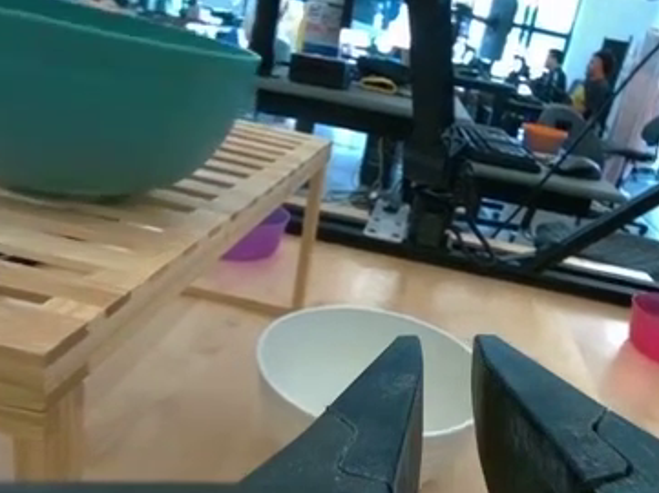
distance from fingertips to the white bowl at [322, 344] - 31.2cm
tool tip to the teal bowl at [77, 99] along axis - 11.6cm
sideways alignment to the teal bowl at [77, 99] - Left 12.2cm
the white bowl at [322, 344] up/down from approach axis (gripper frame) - Down 13.5cm
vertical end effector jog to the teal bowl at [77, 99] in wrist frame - Up 4.1cm
